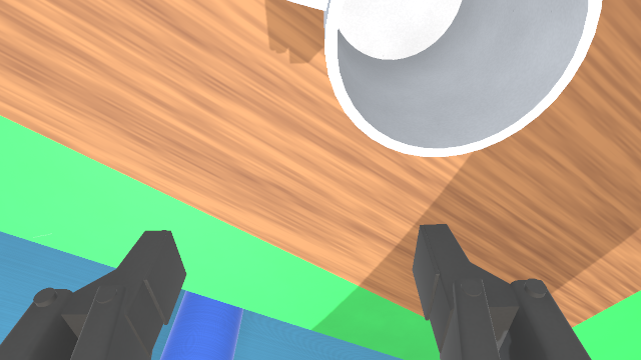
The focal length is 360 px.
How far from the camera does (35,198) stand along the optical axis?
0.773 ft

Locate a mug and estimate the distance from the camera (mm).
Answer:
(452, 66), 149 mm

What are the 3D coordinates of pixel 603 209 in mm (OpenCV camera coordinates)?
(186, 19, 239)

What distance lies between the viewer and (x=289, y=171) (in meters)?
0.223

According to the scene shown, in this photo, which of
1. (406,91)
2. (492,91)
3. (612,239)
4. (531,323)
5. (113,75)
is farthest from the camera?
(612,239)

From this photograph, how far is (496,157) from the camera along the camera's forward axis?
0.217m

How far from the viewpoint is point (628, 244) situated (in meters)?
0.257

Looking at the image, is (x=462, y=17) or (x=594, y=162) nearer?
(x=462, y=17)

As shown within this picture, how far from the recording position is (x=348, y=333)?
32.0 cm

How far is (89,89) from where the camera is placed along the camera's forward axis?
0.636 feet

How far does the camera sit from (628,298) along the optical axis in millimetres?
292

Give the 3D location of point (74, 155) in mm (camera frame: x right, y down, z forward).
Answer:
(-147, -15, 217)

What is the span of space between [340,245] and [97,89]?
0.575 ft

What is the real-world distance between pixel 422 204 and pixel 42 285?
515 millimetres

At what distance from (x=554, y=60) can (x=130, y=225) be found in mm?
252

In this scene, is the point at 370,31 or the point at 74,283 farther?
the point at 74,283

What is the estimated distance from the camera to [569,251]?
0.261 metres

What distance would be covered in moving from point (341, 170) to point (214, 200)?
3.32 inches
